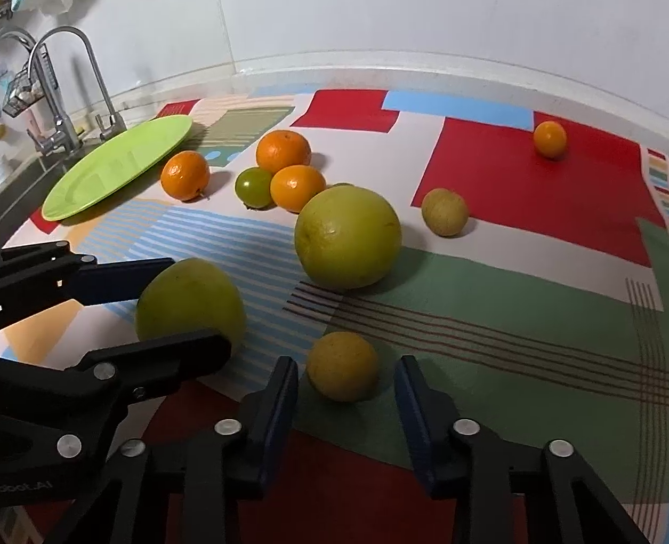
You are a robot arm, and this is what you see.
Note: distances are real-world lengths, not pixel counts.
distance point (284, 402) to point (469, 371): 8 cm
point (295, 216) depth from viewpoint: 21 cm
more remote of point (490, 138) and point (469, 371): point (490, 138)
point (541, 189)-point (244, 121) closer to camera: point (541, 189)
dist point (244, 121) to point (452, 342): 33 cm
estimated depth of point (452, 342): 13 cm
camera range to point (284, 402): 9 cm
